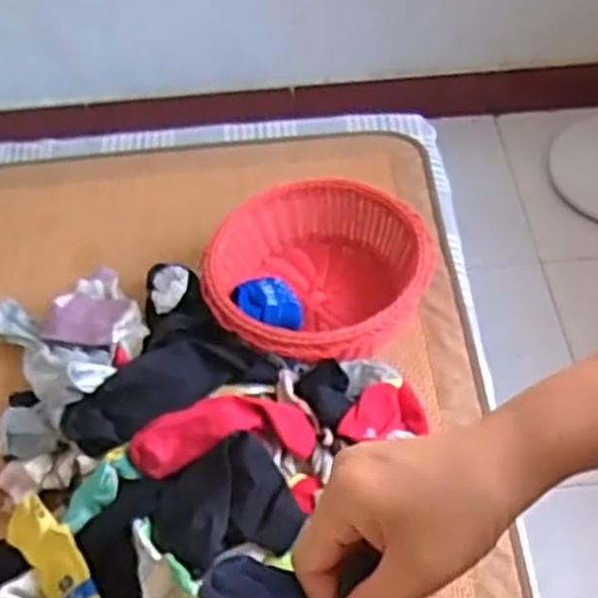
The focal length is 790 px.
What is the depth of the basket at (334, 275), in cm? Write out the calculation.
Endpoints: (200, 266), (435, 266)
Actual span ~ 30.3 cm
Span in pixels = 435 - 200 = 235 px
Distance = focal length * actual span / span in pixels = 790 * 30.3 / 235 = 101.9 cm
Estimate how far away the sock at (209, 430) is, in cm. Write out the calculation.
Endpoints: (126, 447), (315, 424)
Actual span ~ 20.6 cm
Span in pixels = sqrt((315 - 126)**2 + (447 - 424)**2) = 190 px
Distance = focal length * actual span / span in pixels = 790 * 20.6 / 190 = 85.7 cm
